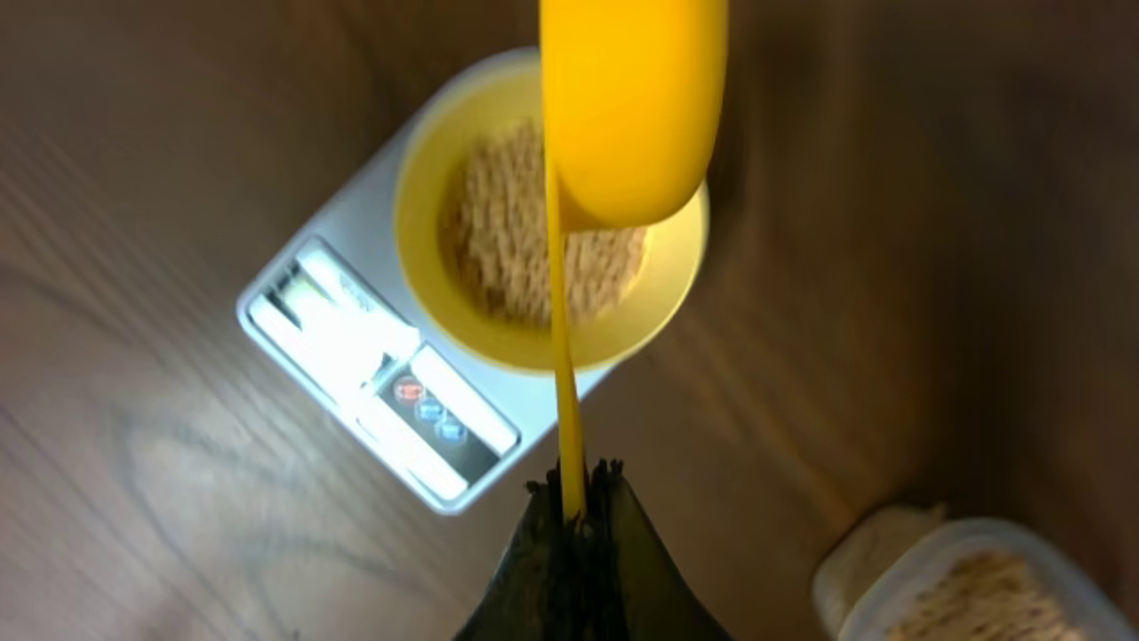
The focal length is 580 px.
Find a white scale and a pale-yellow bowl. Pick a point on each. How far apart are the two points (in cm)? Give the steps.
White scale: pixel (449, 415), depth ≈ 28.9 cm
Pale-yellow bowl: pixel (488, 100), depth ≈ 22.4 cm
Offset across the image ≈ 13.6 cm
Depth offset = 28.9 - 22.4 = 6.5 cm
Straight-line distance = √(offset across the image² + depth offset²) = √(13.6² + 6.5²) = 15.1 cm
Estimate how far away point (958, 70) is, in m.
0.312
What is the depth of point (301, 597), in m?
0.312
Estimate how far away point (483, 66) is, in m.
0.293
